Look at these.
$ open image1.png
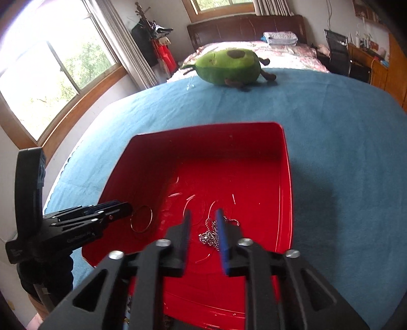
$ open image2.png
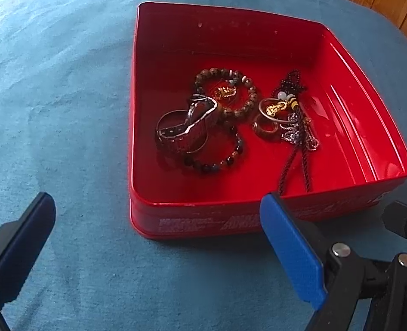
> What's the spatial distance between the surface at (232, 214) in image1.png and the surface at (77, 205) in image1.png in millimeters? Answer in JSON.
{"value_mm": 397}
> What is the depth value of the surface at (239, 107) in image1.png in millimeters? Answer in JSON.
{"value_mm": 313}
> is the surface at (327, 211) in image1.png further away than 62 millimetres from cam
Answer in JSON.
{"value": true}
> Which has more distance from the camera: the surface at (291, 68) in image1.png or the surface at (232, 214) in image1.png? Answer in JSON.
{"value": "surface at (291, 68) in image1.png"}
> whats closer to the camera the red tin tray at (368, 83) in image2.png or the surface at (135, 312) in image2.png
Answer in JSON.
{"value": "surface at (135, 312) in image2.png"}
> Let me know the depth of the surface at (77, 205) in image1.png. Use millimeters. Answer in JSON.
{"value_mm": 316}
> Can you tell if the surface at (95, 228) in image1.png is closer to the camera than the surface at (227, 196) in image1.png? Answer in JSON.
{"value": true}
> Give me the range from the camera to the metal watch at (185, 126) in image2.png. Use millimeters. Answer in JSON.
{"value_mm": 215}
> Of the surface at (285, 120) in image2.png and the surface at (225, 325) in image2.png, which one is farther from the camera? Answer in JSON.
{"value": "surface at (285, 120) in image2.png"}
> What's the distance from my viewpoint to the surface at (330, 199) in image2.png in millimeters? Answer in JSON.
{"value_mm": 170}
